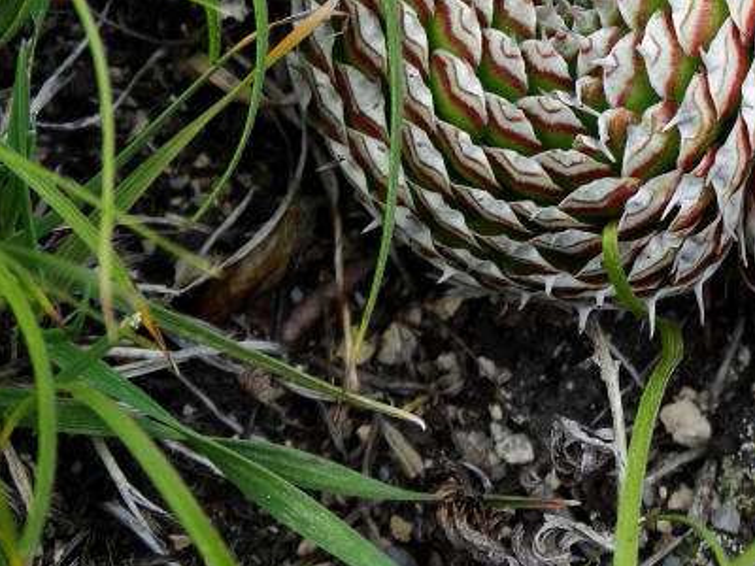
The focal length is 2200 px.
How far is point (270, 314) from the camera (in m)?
0.349
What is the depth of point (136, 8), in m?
0.355
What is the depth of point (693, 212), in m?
0.305
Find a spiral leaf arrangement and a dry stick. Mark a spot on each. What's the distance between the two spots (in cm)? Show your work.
Spiral leaf arrangement: pixel (740, 19), depth ≈ 30.1 cm
Dry stick: pixel (612, 393), depth ≈ 31.7 cm
Difference across the image ≈ 5.7 cm
Depth difference = 31.7 − 30.1 = 1.6 cm
Distance = √(difference across the image² + depth difference²) = √(5.7² + 1.6²) = 5.9 cm
